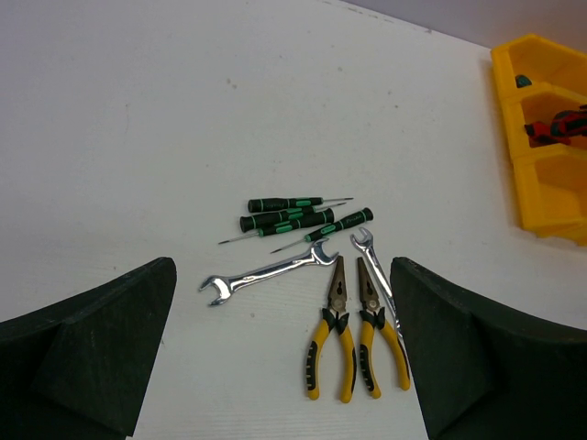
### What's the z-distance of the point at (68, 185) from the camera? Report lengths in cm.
The point at (68, 185) is at a depth of 38.3 cm.

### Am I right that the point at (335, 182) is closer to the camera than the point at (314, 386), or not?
Nope.

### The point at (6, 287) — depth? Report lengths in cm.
The point at (6, 287) is at a depth of 33.6 cm.

